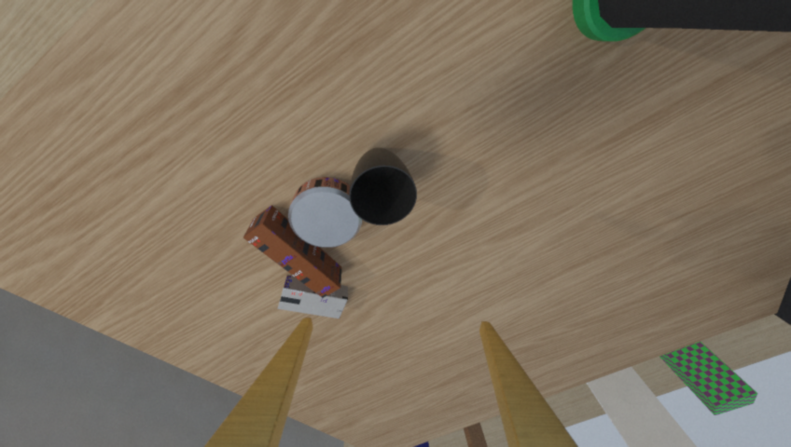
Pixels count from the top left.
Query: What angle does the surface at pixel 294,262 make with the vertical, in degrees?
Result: 90
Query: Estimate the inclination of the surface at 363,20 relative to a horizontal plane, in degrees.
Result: 0
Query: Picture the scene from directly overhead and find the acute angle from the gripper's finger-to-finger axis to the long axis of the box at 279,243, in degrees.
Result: 56
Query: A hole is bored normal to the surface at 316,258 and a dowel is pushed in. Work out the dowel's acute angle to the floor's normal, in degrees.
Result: 90
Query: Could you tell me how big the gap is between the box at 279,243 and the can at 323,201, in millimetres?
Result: 10
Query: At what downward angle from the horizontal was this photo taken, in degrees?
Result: 55
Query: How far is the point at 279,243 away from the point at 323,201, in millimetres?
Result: 75
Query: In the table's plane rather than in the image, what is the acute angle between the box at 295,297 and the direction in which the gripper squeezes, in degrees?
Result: 22
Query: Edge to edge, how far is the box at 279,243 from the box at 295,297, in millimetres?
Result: 10
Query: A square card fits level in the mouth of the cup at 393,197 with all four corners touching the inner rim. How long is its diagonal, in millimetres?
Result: 63
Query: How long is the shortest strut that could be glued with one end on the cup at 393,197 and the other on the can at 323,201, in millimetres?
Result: 13
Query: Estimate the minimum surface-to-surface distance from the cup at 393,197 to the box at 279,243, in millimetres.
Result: 106
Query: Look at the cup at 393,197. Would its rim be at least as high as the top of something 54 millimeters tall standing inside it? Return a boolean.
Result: True
